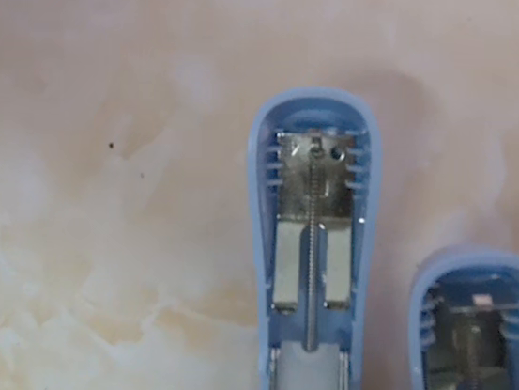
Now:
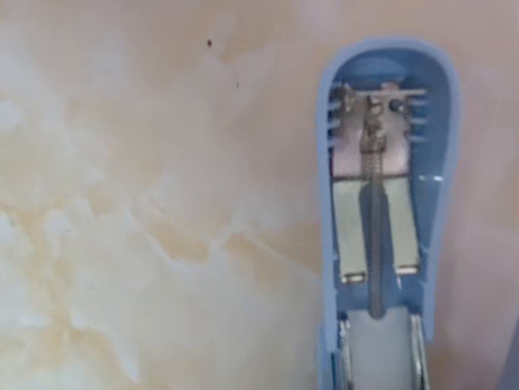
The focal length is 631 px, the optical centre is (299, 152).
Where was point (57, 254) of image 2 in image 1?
[12, 366]
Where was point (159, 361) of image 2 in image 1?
out of view
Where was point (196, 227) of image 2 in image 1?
[128, 312]
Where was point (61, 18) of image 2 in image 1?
out of view
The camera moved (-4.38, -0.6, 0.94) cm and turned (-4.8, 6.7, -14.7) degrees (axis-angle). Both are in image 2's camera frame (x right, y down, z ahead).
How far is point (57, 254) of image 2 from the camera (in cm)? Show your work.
Same point in image 1: (12, 366)
Lens distortion: small, but non-square pixels can throw off triangulation
Depth ≈ 13.9 cm
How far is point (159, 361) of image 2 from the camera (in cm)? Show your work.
Same point in image 1: out of view, so can't triangulate
Depth ≈ 13.9 cm
